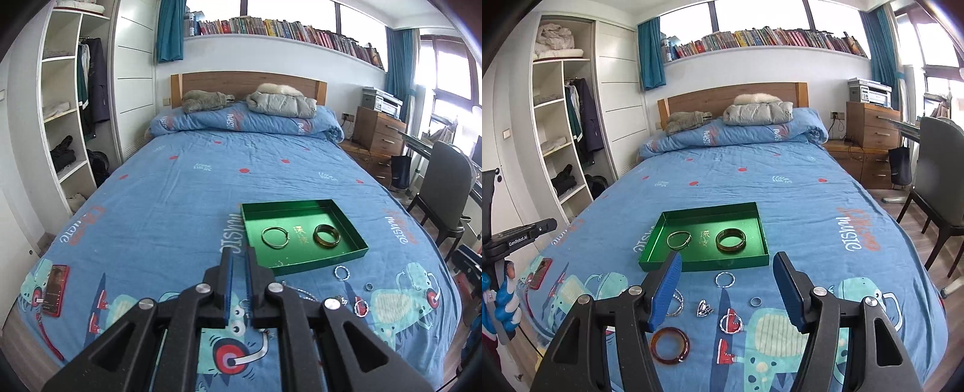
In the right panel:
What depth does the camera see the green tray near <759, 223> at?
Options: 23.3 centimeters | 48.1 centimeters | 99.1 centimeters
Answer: 48.1 centimeters
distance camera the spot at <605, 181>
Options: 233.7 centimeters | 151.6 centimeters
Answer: 151.6 centimeters
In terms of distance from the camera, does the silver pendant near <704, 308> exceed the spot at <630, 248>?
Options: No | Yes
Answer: No
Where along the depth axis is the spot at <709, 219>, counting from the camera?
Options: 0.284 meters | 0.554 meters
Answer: 0.554 meters
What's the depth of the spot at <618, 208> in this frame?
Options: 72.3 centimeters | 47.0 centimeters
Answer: 72.3 centimeters
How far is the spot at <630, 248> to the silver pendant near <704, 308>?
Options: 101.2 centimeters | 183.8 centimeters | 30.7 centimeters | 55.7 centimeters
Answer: 30.7 centimeters
